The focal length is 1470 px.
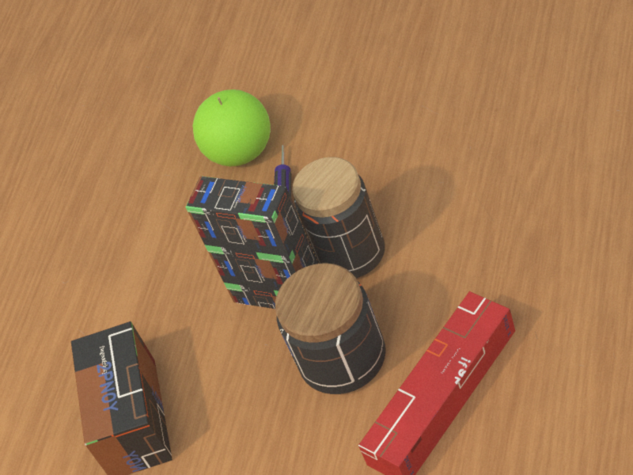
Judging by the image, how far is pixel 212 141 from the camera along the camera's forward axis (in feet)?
5.16

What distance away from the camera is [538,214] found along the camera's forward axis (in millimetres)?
1482

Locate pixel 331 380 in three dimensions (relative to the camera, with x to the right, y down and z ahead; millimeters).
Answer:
(14, 134, 1385)

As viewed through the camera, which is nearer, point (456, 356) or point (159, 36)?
point (456, 356)

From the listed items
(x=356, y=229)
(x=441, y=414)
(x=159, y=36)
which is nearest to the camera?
(x=441, y=414)

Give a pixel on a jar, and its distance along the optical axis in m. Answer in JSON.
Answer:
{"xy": [338, 215], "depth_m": 1.411}

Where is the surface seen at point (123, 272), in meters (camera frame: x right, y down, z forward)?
(-0.206, 0.038, 1.571)

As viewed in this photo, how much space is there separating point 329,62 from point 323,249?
12.37 inches

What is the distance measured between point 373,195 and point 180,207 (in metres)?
0.22

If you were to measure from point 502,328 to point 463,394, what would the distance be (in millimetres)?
74

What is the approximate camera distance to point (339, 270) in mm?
1368

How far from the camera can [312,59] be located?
1695 mm

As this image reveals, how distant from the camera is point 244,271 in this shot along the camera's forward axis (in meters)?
1.45

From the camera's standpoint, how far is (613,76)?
5.146 ft

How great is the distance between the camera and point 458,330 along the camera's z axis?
4.510 feet

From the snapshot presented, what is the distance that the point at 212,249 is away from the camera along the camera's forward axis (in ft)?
4.71

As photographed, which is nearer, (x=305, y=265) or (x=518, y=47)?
(x=305, y=265)

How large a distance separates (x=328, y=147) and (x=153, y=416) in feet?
1.25
